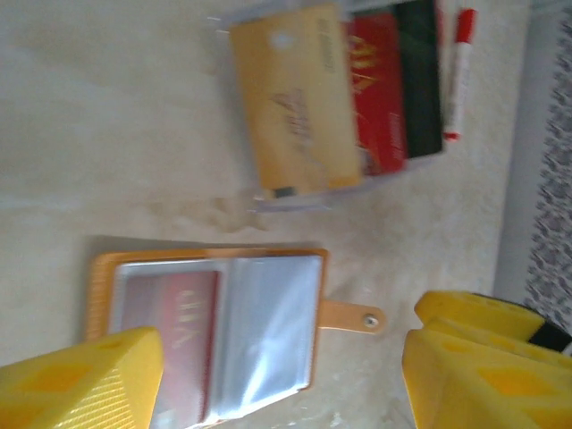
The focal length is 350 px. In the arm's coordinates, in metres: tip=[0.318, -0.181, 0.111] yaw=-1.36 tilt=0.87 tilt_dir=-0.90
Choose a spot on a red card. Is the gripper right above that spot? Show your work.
Red card: at (374, 36)
Going straight down, the gripper lands at: (134, 277)
Error right in the picture ≈ 0.112 m
Error up in the picture ≈ 0.121 m
Picture right, in the arm's axes = (cos(yaw), sin(yaw)) = (cos(-1.36), sin(-1.36)) = (0.209, -0.978)
Picture up, in the arm's axes = (-sin(yaw), cos(yaw)) = (0.978, 0.209)
Move = error right × picture right + error up × picture up = 0.112 × (0.209, -0.978) + 0.121 × (0.978, 0.209) = (0.142, -0.084) m
Goal = tip + move = (0.318, -0.181) + (0.142, -0.084) = (0.460, -0.265) m
Length of the move = √(0.142² + (-0.084)²) = 0.165 m
Lined up (within 0.02 m)? 0.165 ≥ 0.02, so no
